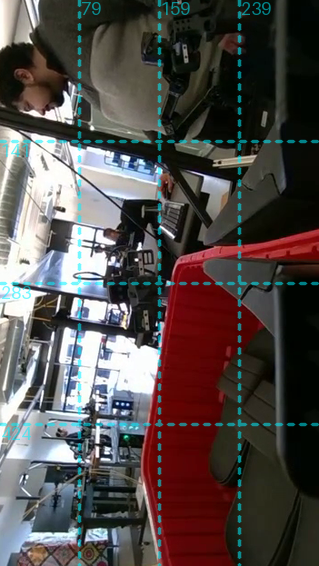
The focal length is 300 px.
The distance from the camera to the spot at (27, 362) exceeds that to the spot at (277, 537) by 523.3 centimeters.
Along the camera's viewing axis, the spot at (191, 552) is 39.1 centimeters out.
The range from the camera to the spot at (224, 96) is 83.2 centimeters.
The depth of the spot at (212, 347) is 61.8 centimeters.
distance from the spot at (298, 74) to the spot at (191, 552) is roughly 52.4 centimeters
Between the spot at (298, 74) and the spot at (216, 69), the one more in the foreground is the spot at (298, 74).
